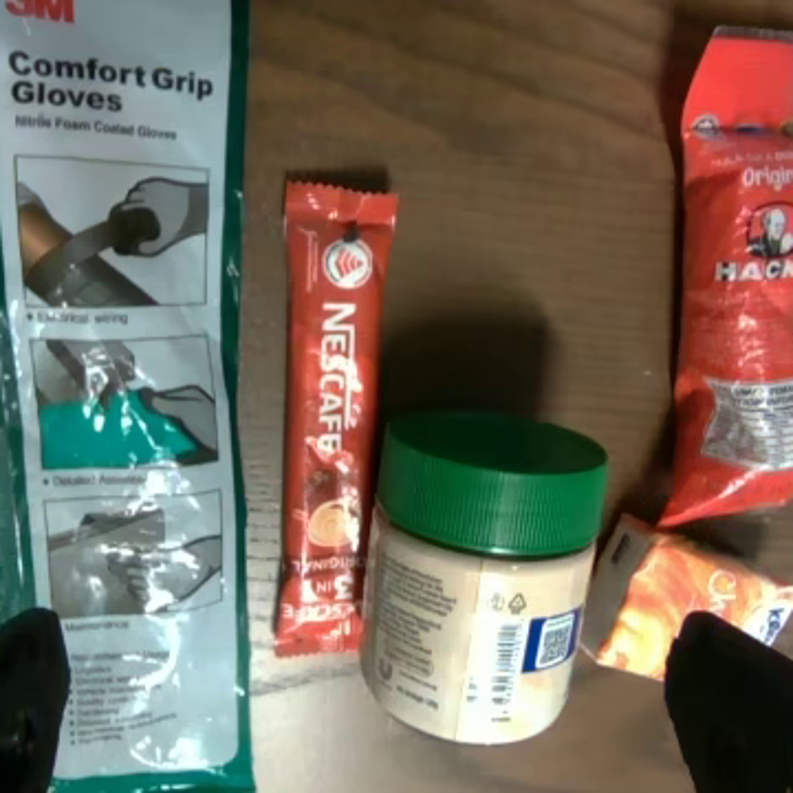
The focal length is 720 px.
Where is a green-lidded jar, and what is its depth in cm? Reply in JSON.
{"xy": [485, 578], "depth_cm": 18.7}
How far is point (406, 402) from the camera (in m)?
0.239
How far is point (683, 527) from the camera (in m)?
0.278
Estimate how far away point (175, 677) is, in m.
0.230
